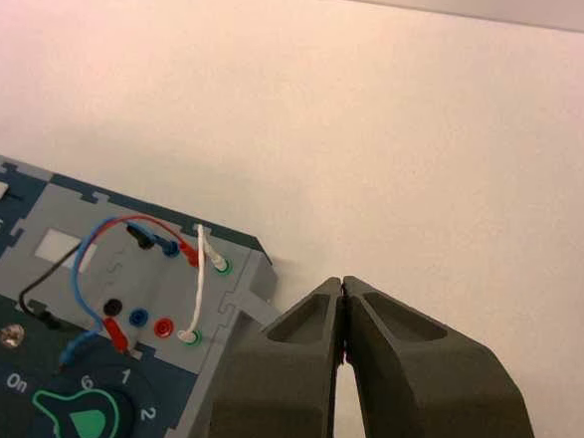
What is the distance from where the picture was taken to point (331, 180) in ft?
1.43

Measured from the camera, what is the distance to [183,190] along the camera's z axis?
454 mm

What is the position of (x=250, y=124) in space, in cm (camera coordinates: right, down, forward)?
(-4.5, -10.5, 47.5)

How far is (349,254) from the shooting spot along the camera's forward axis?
401 mm

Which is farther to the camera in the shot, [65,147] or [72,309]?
[65,147]

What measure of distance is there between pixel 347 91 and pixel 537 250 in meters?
0.26

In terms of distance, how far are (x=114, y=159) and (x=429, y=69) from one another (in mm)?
369

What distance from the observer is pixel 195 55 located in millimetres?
528

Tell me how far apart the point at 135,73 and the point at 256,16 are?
16.7 cm

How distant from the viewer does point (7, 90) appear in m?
0.55

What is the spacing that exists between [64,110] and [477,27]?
503mm

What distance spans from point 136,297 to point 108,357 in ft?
0.14

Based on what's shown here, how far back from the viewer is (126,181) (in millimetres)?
467

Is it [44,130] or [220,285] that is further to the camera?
[44,130]

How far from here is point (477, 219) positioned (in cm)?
39.7

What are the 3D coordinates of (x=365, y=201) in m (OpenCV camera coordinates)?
(0.074, -0.017, 0.420)

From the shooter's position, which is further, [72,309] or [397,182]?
[397,182]

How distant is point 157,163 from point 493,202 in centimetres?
35.3

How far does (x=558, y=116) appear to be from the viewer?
429mm

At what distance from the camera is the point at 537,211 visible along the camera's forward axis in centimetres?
39.2

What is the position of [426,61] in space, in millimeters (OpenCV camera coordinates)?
(155, -182, 479)
